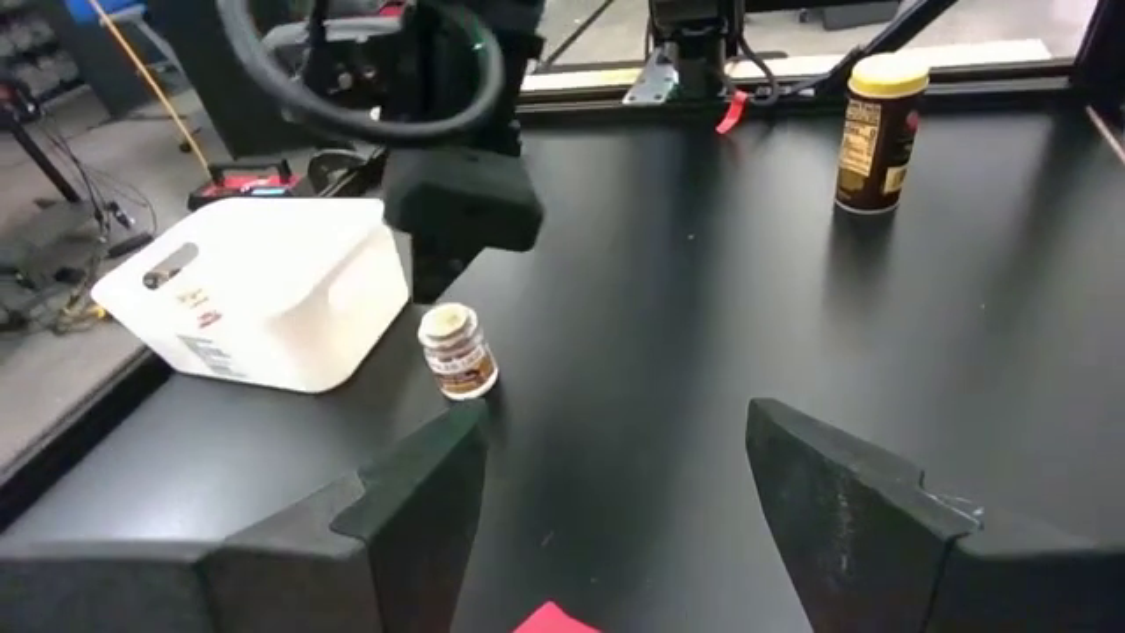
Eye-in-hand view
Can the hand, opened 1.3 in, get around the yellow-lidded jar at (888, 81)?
Nope.

